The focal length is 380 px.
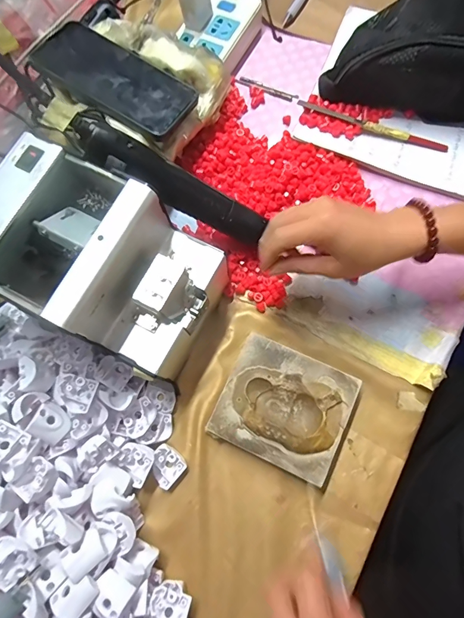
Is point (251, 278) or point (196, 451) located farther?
point (251, 278)

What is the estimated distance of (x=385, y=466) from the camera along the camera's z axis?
358 millimetres

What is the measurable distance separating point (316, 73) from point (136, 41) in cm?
23.2

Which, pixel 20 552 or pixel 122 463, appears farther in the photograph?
pixel 122 463

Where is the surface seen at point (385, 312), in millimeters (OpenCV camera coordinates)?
(161, 4, 393)

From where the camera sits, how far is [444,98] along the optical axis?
43.6 centimetres

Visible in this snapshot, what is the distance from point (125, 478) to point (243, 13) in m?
0.573

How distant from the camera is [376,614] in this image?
36.9 cm

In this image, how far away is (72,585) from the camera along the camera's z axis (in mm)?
292

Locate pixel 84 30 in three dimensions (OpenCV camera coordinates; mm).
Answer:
(-167, -314, 424)

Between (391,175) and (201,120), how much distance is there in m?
0.226

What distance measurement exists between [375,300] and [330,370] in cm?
9.8

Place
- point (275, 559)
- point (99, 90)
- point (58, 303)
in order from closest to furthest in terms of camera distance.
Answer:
1. point (58, 303)
2. point (275, 559)
3. point (99, 90)

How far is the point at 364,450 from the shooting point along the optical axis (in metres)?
0.362

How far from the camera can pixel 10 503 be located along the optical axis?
0.300 m

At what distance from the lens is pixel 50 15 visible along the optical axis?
471 millimetres

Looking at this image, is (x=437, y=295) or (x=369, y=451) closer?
(x=369, y=451)

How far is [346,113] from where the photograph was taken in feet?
1.511

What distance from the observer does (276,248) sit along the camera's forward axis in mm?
310

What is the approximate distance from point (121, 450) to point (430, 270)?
368 mm

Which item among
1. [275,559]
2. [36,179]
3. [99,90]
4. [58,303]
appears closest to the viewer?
[58,303]

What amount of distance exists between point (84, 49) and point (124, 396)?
383 mm

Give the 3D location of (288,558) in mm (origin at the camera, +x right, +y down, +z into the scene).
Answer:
(51, 228, 343)
